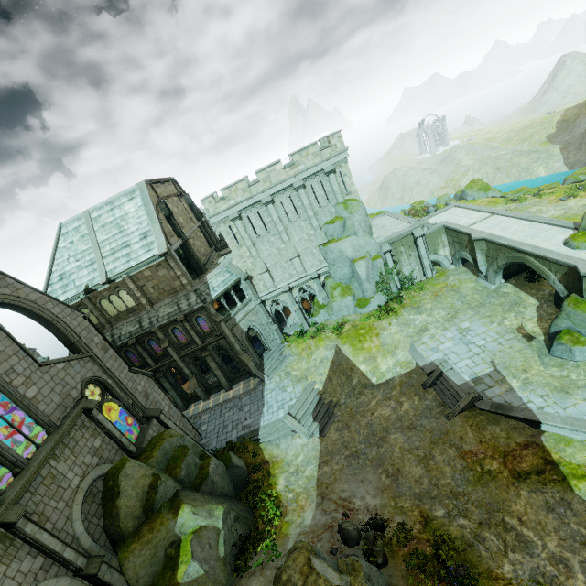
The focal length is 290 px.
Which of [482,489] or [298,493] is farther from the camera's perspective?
[298,493]

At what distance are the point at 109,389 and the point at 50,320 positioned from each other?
5514 millimetres

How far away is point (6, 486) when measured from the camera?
12.2m

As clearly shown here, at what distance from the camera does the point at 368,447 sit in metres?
19.9

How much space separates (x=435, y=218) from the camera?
32375mm

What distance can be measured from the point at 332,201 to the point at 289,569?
25901mm

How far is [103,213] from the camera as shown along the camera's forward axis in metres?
26.9

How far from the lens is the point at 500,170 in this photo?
6412 cm

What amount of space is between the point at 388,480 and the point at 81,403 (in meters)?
18.3

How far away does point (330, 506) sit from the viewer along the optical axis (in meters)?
16.8

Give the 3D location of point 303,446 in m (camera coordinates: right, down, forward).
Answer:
(0.78, 11.29, 21.58)

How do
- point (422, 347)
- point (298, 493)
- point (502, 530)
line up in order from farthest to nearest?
point (422, 347) → point (298, 493) → point (502, 530)

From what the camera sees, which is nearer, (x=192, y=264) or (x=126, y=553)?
(x=126, y=553)

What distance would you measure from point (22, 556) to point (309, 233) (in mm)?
26686

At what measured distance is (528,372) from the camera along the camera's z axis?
1831 cm

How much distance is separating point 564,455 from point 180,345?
2776 centimetres

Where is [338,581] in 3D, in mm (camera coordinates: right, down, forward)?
(1408, 8974, 9102)

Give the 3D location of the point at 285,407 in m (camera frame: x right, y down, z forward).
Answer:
(-0.65, 9.64, 24.58)

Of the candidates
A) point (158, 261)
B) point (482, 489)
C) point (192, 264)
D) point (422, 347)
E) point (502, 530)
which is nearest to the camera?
point (502, 530)

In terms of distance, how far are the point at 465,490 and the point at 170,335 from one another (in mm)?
24644

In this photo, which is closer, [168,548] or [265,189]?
[168,548]

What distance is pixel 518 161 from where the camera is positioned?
62.0 m

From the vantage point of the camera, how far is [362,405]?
22719mm
